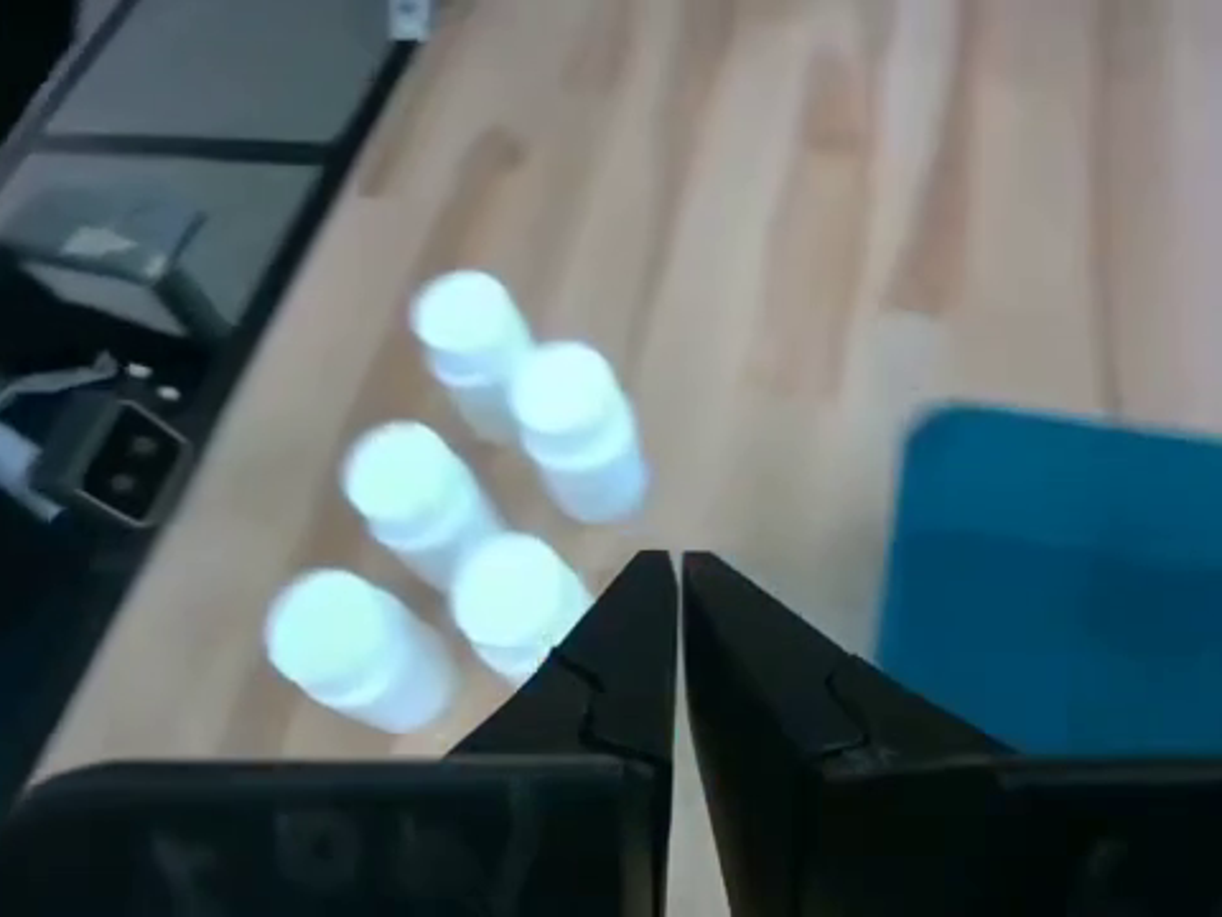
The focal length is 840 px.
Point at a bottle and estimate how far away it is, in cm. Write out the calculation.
Location: (360, 653)
Endpoints: (332, 706), (391, 596)
Apparent size = sqrt((391 - 332)**2 + (706 - 596)**2) = 125 px
Physical size ~ 3.8 cm
Distance from the camera = focal length * physical size / apparent size = 840 * 3.8 / 125 = 25.5 cm
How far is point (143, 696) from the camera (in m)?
0.330
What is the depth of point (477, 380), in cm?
31.5
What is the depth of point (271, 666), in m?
0.328
